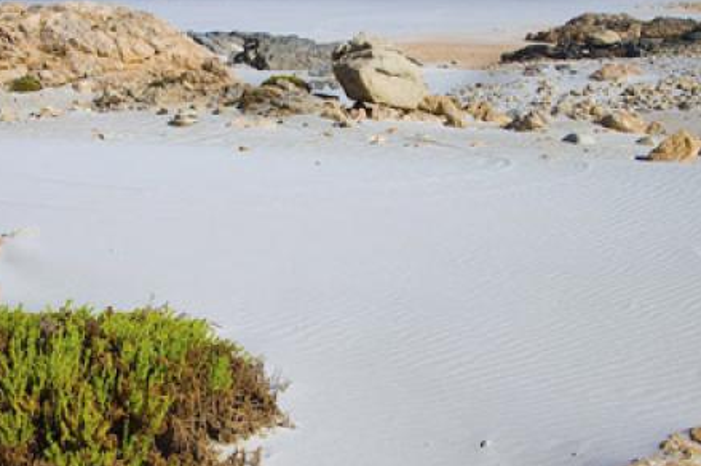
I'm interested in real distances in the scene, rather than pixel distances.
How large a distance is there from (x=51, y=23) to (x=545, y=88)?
503 inches

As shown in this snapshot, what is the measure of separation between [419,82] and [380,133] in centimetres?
356

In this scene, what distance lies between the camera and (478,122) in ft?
56.9

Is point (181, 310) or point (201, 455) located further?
point (181, 310)

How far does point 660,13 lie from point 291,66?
38.9m

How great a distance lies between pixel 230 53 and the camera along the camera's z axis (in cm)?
2973

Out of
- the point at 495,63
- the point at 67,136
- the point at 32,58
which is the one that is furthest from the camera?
the point at 495,63

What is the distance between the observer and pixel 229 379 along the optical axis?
4886 mm

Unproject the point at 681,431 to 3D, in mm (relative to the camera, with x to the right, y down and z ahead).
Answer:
(1891, 1149, 5172)

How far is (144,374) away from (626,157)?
1089cm

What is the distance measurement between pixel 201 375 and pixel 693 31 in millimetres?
36559

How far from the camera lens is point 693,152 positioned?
44.1 ft

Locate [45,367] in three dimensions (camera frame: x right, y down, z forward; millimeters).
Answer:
(-1536, 679, 4244)

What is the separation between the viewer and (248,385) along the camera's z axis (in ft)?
16.8

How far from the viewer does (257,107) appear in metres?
16.3

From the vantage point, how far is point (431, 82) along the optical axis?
26298 mm

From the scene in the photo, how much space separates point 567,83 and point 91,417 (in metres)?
23.1

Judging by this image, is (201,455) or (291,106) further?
(291,106)

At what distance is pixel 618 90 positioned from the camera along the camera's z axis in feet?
78.1

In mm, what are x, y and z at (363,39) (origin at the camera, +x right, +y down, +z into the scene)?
(250, -4262, 19434)

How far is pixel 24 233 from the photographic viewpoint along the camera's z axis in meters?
8.67

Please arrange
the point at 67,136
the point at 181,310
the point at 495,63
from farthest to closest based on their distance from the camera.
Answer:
the point at 495,63 → the point at 67,136 → the point at 181,310

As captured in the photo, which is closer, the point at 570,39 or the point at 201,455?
the point at 201,455
